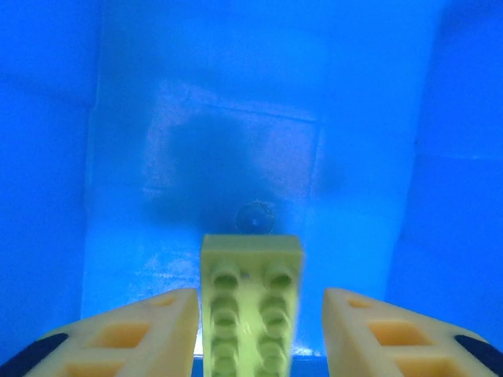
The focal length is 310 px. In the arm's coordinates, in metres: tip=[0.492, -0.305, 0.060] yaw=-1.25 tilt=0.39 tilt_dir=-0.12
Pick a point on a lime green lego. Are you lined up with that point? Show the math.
Lime green lego: at (251, 305)
Spot straight below the gripper: (253, 289)
Offset right in the picture ≈ -0.001 m
Offset up in the picture ≈ -0.006 m
Picture right, in the arm's axes = (cos(yaw), sin(yaw)) = (cos(-1.25), sin(-1.25)) = (0.315, -0.949)
Picture up, in the arm's axes = (-sin(yaw), cos(yaw)) = (0.949, 0.315)
Move = offset right * picture right + offset up * picture up = -0.001 * (0.315, -0.949) + (-0.006) * (0.949, 0.315) = (-0.006, -0.001) m
Goal = tip + move = (0.492, -0.305) + (-0.006, -0.001) = (0.486, -0.306) m
Length of the move = sqrt((-0.006)^2 + (-0.001)^2) = 0.006 m
Lined up (within 0.02 m)? 0.006 < 0.02, so yes
